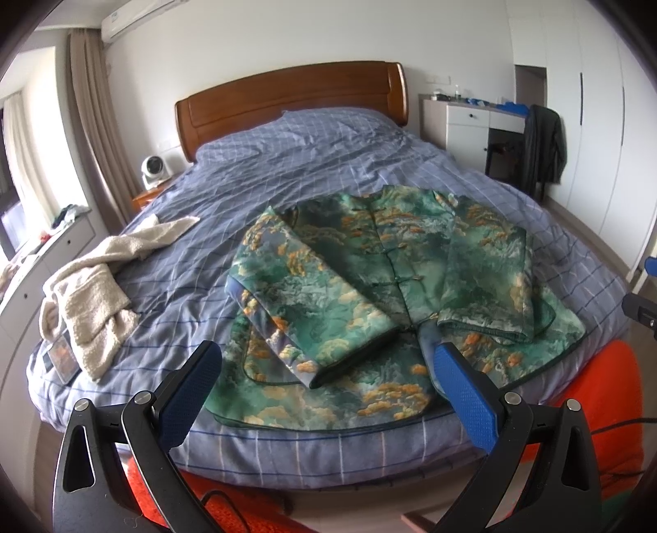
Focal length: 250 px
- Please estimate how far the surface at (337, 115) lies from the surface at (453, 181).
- About 104.9 centimeters.
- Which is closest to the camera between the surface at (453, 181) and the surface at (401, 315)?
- The surface at (401, 315).
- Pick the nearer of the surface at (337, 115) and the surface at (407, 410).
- The surface at (407, 410).
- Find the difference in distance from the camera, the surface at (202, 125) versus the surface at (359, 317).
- About 117.3 centimeters.
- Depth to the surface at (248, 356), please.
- About 32.2 centimeters.
